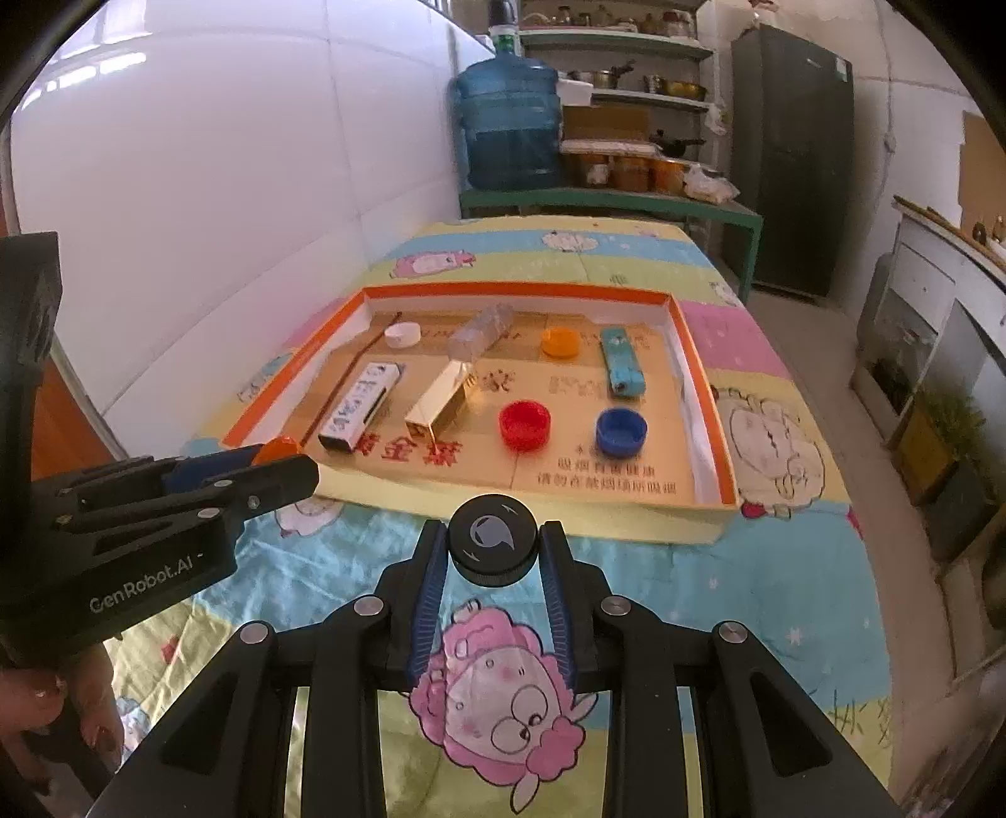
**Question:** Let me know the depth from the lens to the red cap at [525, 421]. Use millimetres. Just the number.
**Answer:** 236

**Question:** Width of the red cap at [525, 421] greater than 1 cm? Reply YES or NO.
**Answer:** YES

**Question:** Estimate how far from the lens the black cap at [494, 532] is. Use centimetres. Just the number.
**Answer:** 11.9

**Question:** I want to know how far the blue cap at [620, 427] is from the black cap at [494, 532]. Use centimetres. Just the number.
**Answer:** 13.1

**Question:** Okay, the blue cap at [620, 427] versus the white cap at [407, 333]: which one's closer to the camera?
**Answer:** blue cap

